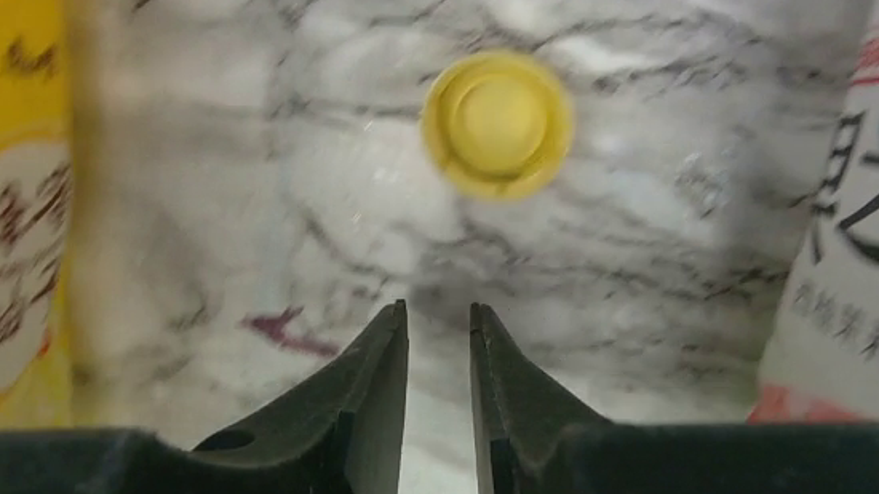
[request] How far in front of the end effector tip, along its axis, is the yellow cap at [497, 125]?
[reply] 2.4 centimetres
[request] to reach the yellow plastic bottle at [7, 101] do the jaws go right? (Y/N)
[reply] N
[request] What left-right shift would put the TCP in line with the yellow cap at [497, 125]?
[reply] right: 1.4 centimetres
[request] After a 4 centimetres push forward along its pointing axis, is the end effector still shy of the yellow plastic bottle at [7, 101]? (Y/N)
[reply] N
